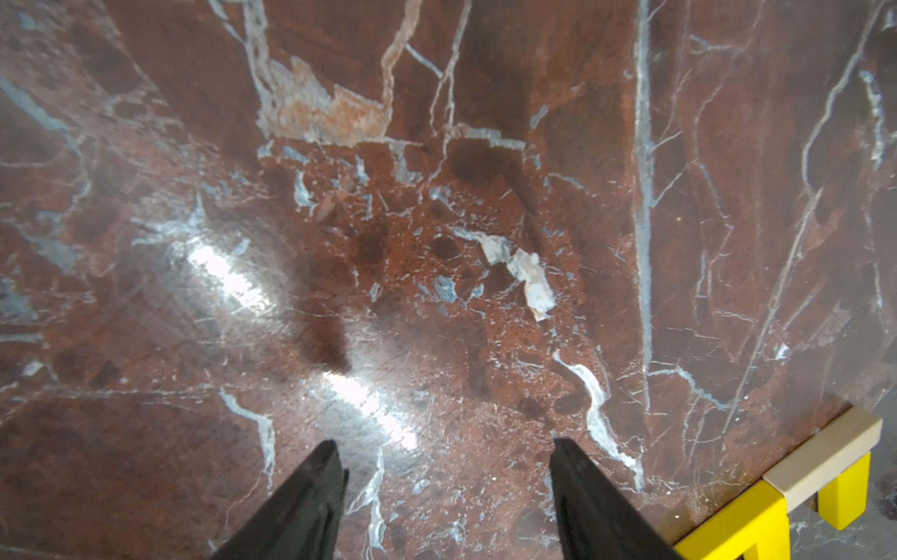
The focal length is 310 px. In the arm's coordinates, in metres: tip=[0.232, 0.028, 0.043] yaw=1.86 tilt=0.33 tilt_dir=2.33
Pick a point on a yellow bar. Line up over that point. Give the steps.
Yellow bar: pixel (737, 528)
Going straight down, the gripper lands at: (421, 383)
Error right in the image ~ 0.217 m
Error up in the image ~ -0.146 m
Image right, in the arm's axes = (cos(yaw), sin(yaw)) = (cos(1.86), sin(1.86)) = (-0.285, 0.958)
Image up, in the arm's axes = (-sin(yaw), cos(yaw)) = (-0.958, -0.285)
Move = error right * image right + error up * image up = 0.217 * (-0.285, 0.958) + (-0.146) * (-0.958, -0.285) = (0.078, 0.249) m
Target = tip + move = (0.232, 0.028) + (0.078, 0.249) = (0.310, 0.277) m
Distance to move = sqrt(0.078**2 + 0.249**2) = 0.261 m
Lined up already (within 0.02 m)? 0.261 >= 0.02, so no
